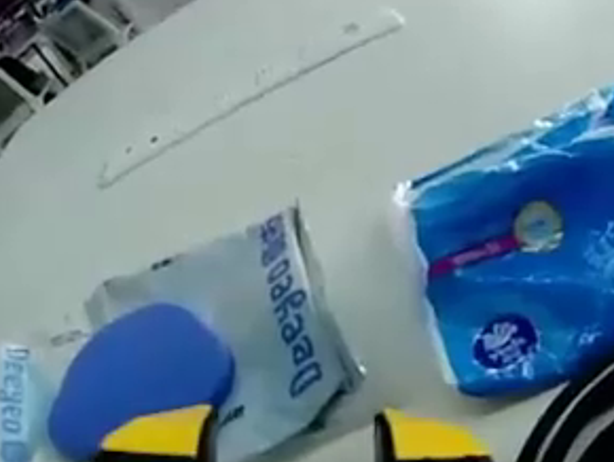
[request] At what distance from the camera does the spot at pixel (534, 45) appear? Roughly is fine.
[reply] 23 cm
[request] Is the spot at pixel (257, 200) less than 60 cm out from the lens? Reply YES or NO.
[reply] YES
[request] how far the spot at pixel (553, 416) from the spot at pixel (534, 45)
Roughly is fine.
[reply] 22 cm
